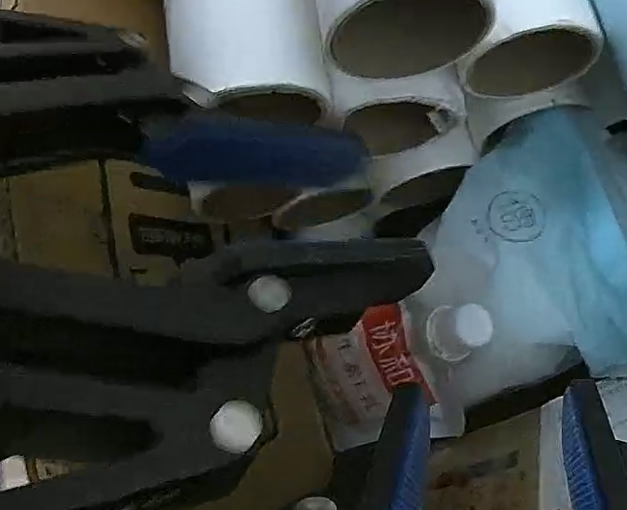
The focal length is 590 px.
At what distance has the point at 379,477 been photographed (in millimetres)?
90

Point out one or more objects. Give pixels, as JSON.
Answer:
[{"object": "pouch", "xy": [382, 354]}]

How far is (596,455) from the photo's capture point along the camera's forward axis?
0.287ft

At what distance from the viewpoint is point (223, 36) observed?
0.492ft

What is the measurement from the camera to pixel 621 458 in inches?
3.38
